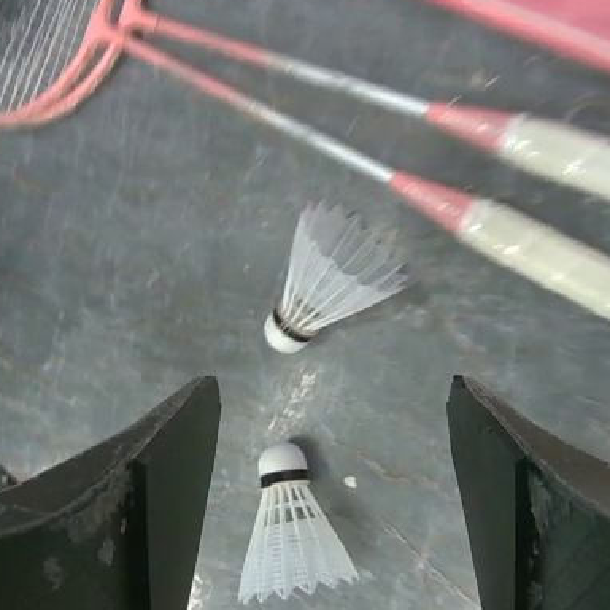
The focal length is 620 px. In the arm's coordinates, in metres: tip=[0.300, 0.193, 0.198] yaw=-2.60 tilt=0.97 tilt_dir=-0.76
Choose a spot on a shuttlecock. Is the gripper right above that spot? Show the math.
Shuttlecock: pixel (297, 552)
Spot straight below the gripper: (463, 365)
Offset right in the picture ~ -0.081 m
Offset up in the picture ~ -0.095 m
Picture right, in the arm's axes = (cos(yaw), sin(yaw)) = (cos(-2.60), sin(-2.60)) = (-0.857, -0.516)
Picture up, in the arm's axes = (-sin(yaw), cos(yaw)) = (0.516, -0.857)
Move = offset right * picture right + offset up * picture up = -0.081 * (-0.857, -0.516) + (-0.095) * (0.516, -0.857) = (0.020, 0.123) m
Target = tip + move = (0.300, 0.193) + (0.020, 0.123) = (0.320, 0.316) m
Distance to move = sqrt(0.020**2 + 0.123**2) = 0.125 m
Lined up (within 0.02 m)? 0.125 >= 0.02, so no
